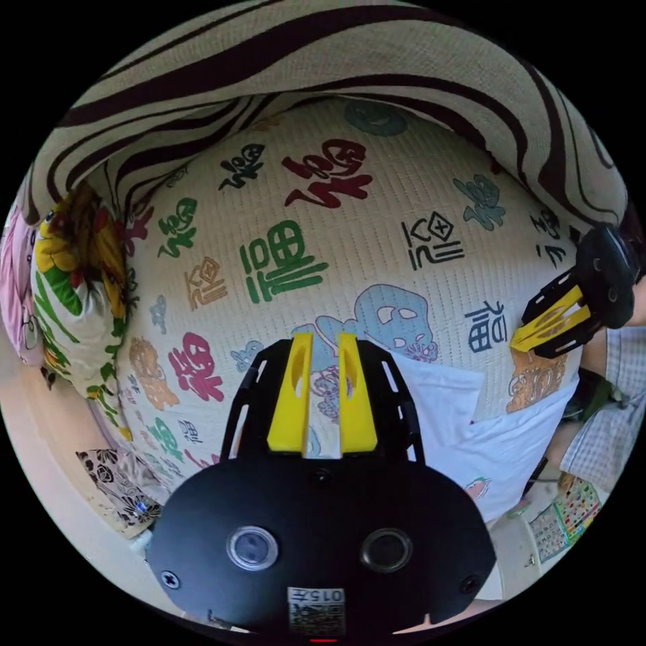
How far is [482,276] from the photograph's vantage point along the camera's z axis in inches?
8.53

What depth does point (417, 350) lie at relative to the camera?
25.2 centimetres

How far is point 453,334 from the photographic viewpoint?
23.9 centimetres

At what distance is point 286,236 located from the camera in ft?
0.818

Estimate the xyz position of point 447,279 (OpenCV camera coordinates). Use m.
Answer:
(0.171, -0.070, 0.228)

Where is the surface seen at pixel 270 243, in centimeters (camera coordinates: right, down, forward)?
(-8.2, -12.8, 25.5)

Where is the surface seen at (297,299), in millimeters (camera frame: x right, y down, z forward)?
(-40, -44, 265)

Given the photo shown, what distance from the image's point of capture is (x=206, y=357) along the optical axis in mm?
310

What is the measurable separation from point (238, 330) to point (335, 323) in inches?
6.21

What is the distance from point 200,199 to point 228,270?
16.5cm

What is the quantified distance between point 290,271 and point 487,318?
308 mm

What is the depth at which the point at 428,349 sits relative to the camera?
0.817 feet

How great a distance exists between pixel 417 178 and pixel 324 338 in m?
0.279

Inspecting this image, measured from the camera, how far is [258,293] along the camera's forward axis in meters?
0.271

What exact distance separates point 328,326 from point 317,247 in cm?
11.2

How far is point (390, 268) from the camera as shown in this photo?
9.36 inches

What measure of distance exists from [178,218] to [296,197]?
0.250m

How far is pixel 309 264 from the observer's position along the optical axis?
0.830 feet
